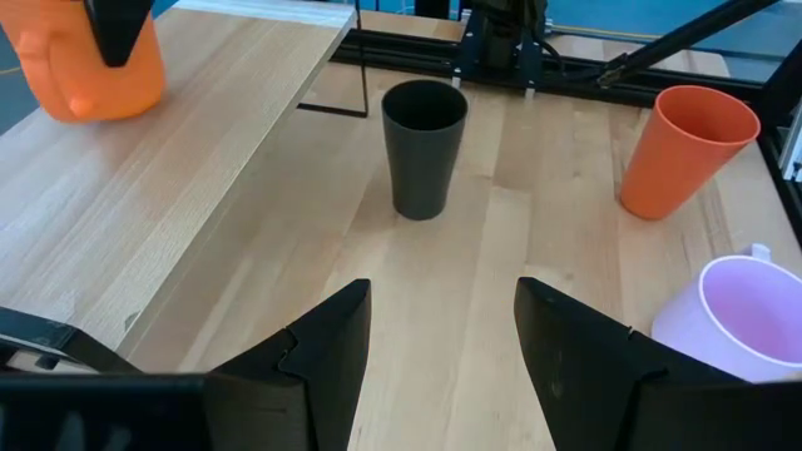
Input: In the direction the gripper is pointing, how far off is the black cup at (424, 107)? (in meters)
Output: ~0.318 m
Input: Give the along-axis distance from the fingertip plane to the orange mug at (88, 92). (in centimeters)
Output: ~19.1 cm
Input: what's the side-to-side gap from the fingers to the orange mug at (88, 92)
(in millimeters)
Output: Left: 226 mm
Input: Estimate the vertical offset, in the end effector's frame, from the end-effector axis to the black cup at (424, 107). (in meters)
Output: Up: 0.033 m
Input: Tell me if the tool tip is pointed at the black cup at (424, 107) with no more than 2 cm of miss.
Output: No
